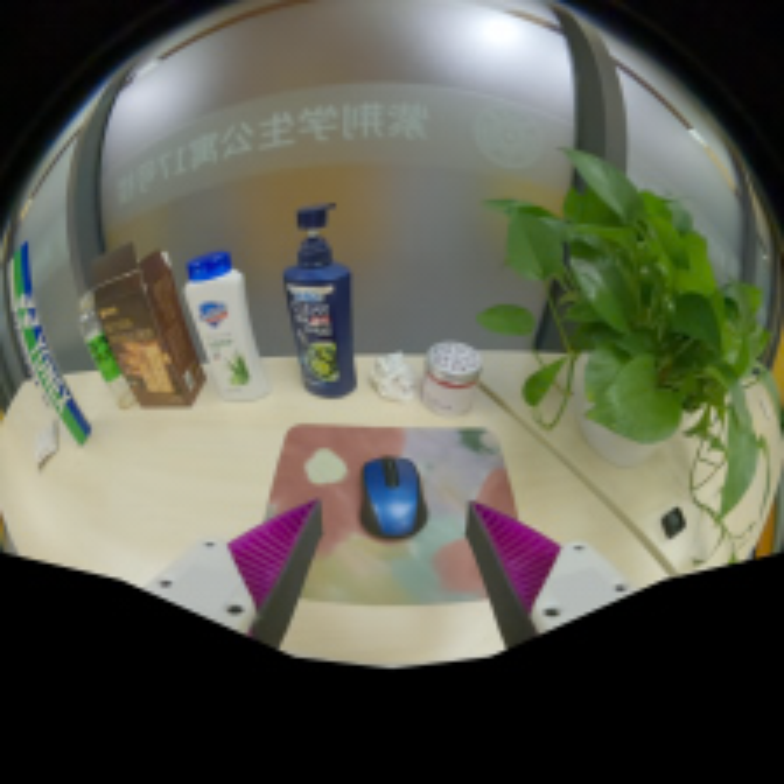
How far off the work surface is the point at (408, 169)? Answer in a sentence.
It's 0.279 m up.

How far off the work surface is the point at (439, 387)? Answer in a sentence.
It's 0.047 m up.

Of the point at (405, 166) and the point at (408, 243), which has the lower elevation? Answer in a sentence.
It's the point at (408, 243).

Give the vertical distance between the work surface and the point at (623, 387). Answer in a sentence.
Its height is 0.182 m.

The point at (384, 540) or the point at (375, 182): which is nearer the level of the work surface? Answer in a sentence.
The point at (384, 540) is lower.

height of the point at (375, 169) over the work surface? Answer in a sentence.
It's 0.278 m up.

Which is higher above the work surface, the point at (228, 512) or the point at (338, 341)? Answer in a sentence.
It's the point at (338, 341).

